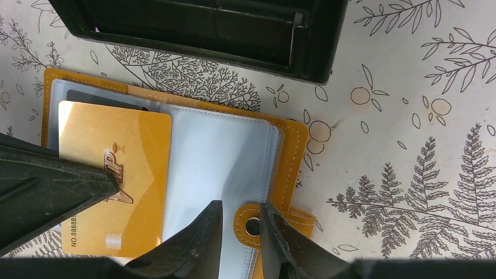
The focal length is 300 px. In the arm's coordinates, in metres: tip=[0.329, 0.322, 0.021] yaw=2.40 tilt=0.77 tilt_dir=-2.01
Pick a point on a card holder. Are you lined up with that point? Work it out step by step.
Card holder: at (292, 129)
Where the gripper would land if it went straight down: (243, 206)
Gap right in the picture ≈ 0.023 m
Gap up in the picture ≈ 0.039 m
Picture right, in the arm's axes = (cos(yaw), sin(yaw)) = (cos(2.40), sin(2.40)) = (-0.737, 0.675)
Picture up, in the arm's axes = (-sin(yaw), cos(yaw)) = (-0.675, -0.737)
Move = gap right × picture right + gap up × picture up = 0.023 × (-0.737, 0.675) + 0.039 × (-0.675, -0.737) = (-0.043, -0.013) m
Target = tip + move = (0.329, 0.322) + (-0.043, -0.013) = (0.286, 0.309) m
Distance to move = √((-0.043)² + (-0.013)²) = 0.045 m
Lined up (within 0.02 m)? 0.045 ≥ 0.02, so no
